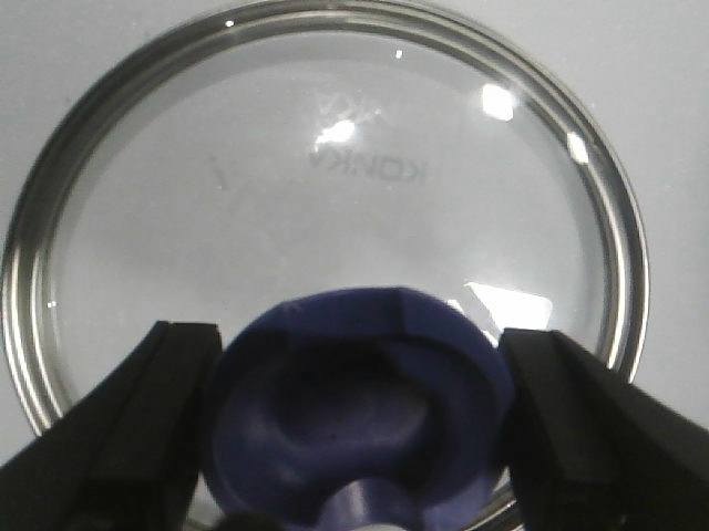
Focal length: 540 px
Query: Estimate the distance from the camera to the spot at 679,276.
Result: Approx. 17.0 centimetres.
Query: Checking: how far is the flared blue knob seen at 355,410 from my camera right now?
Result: Approx. 9.4 centimetres.
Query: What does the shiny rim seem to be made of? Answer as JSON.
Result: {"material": "metal"}
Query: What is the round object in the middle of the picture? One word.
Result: Lid
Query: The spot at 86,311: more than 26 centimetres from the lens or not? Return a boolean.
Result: False
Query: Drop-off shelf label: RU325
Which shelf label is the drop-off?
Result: The drop-off shelf label is RU325.
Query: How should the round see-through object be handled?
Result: Grip it firmly by the blue knob and set it down gently so it doesn't get knocked.
